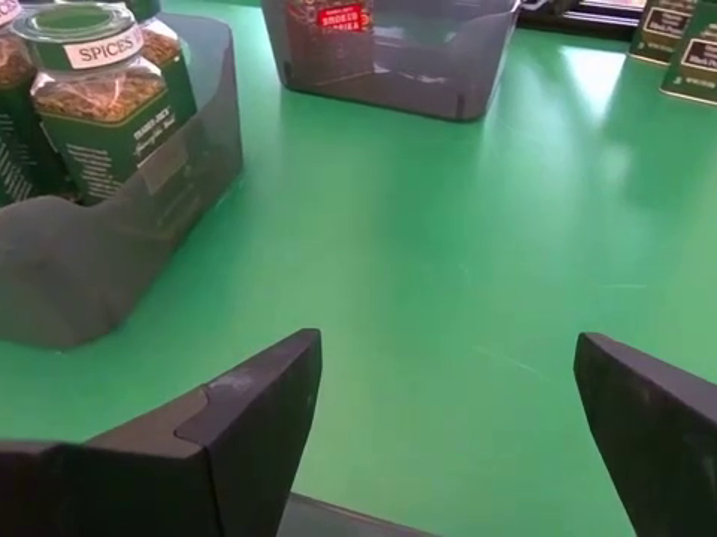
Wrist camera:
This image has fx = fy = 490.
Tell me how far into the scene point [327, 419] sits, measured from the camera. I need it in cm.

20.0 cm.

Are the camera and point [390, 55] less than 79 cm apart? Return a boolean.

True

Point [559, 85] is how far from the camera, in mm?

422 mm.

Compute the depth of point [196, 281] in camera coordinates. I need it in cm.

25.7 cm.

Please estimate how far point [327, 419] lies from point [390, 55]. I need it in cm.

27.0 cm.

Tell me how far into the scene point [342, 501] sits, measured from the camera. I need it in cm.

17.7 cm.

